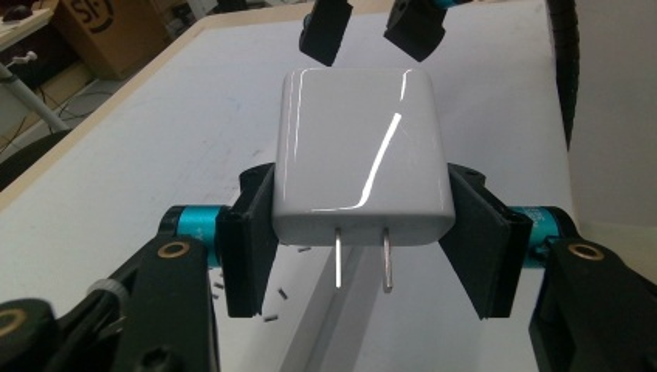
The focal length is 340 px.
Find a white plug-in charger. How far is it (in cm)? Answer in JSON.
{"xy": [363, 191], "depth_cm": 8.9}
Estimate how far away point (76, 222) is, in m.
0.307
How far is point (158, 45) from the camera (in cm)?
251.0
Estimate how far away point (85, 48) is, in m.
2.185
